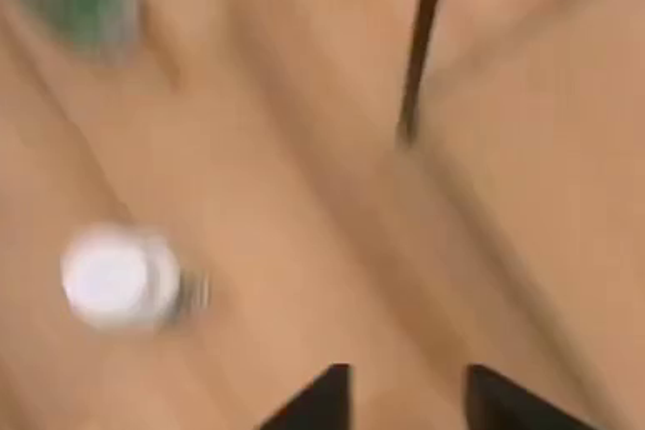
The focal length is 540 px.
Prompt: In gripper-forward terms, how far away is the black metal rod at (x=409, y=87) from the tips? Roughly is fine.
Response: 23 cm or so.

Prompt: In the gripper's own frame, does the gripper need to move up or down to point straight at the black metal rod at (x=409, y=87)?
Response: It's up.

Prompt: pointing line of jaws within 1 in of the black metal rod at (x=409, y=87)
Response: no

